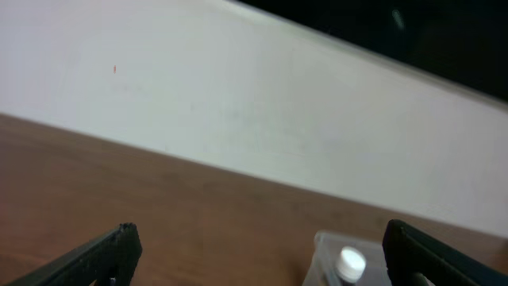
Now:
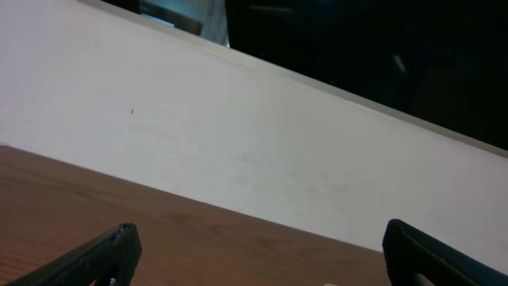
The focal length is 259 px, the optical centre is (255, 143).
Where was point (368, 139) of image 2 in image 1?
[364, 92]
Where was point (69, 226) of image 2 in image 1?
[57, 188]
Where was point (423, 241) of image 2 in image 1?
on the gripper
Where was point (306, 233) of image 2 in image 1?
[301, 189]
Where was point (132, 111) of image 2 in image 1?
[114, 69]
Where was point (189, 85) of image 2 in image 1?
[172, 38]
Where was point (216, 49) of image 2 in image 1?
out of view
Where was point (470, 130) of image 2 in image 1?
[469, 80]
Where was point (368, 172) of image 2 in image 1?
[363, 127]
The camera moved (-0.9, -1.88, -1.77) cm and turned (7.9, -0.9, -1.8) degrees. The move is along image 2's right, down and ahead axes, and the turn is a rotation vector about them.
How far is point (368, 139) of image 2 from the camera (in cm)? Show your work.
Match in image 1: (364, 92)
Lens distortion: small
With the camera's turn undone = (364, 92) rotated by (-7.9, 0.9, 1.8) degrees = (368, 132)
Disparity in y = 132 - 139 = -7 px, too small to triangulate
Depth ≈ 64.1 cm
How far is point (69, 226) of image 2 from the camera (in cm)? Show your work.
Match in image 1: (57, 188)
Lens distortion: small
With the camera's turn undone = (57, 188) rotated by (-7.9, 0.9, 1.8) degrees = (55, 219)
Disparity in x = 55 - 69 = -14 px
Pixels from centre = 55 - 255 = -200 px
Depth = (focal length * move right - pixels from centre * move ahead) / disparity = (259 * (-0.9) - (-200) * (-1.77)) / (-14) = (-233.1 - 354) / (-14) = -587.1 / (-14) = 41.9 cm
